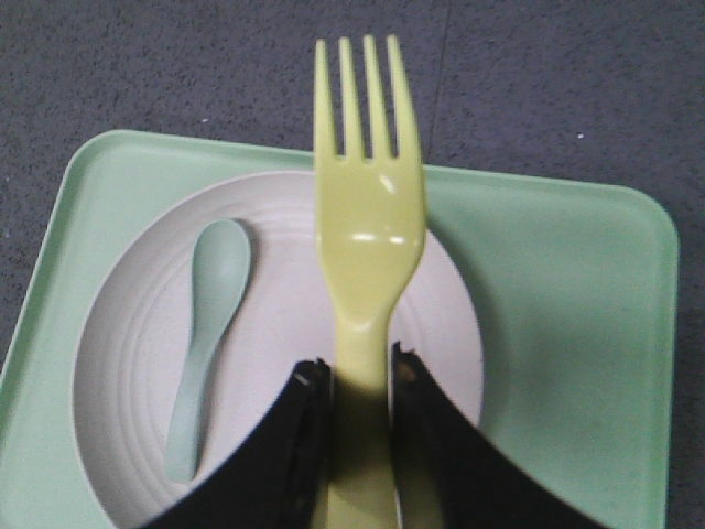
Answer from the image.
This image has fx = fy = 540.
(1) What's the distance from my viewpoint to point <152, 287>, in cm? Round it.
Solution: approx. 33 cm
(2) How far into the scene is point <159, 418>, counting from the camera, in cm? Round it.
Solution: approx. 31 cm
(3) Give me the direct distance from point <673, 283> to point <159, 418>. [cm] Round it.
Solution: approx. 30 cm
(4) From the camera's viewpoint, is point <302, 309> closer in than point <38, 72>?
Solution: yes
(5) Which of point <676, 31> or point <673, 283> is the shorter distance from the camera?
Solution: point <673, 283>
(6) If you stretched a string from point <152, 287> straight to point <410, 176>, how long would it be, in cm? Round it.
Solution: approx. 26 cm
